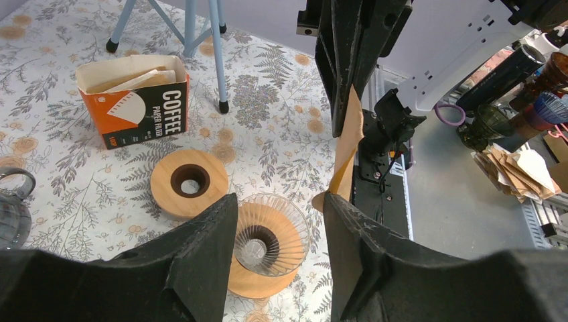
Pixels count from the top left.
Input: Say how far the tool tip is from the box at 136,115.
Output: 14.9 inches
